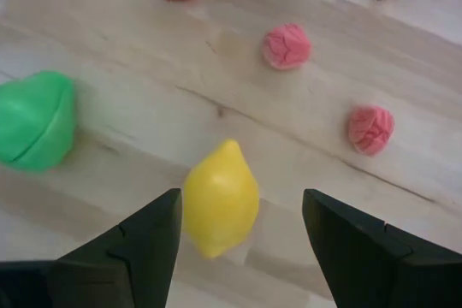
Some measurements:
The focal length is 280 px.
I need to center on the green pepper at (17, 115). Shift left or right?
Left
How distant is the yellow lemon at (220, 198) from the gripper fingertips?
33 millimeters
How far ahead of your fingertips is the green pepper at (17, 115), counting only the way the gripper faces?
43 millimeters
